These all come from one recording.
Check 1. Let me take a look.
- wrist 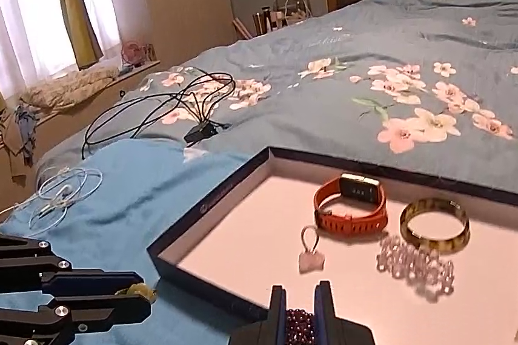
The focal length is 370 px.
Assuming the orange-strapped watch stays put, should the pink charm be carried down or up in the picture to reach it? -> Up.
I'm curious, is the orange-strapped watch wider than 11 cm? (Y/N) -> N.
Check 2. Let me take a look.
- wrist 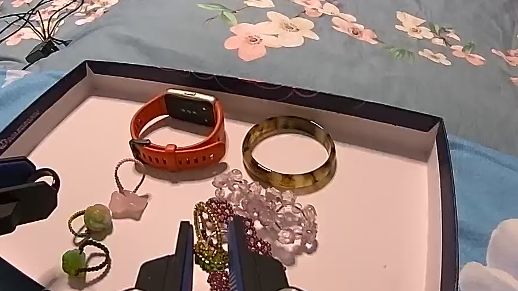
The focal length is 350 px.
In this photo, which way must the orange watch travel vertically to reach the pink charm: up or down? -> Down.
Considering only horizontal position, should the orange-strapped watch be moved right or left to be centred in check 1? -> Left.
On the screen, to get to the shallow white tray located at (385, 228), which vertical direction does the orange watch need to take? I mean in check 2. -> Down.
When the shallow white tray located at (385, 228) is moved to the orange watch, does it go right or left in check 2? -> Left.
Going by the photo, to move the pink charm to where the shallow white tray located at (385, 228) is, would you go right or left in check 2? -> Right.
